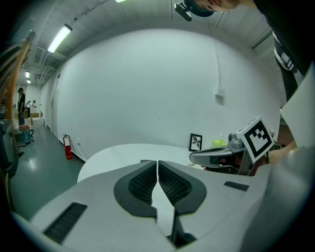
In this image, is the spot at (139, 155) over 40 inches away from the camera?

No

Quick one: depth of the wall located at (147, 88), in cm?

66.7 centimetres

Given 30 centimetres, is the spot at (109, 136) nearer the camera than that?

No

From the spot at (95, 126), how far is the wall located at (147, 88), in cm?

78.4 centimetres

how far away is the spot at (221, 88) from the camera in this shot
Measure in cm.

53.8 centimetres

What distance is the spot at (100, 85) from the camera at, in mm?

736 millimetres

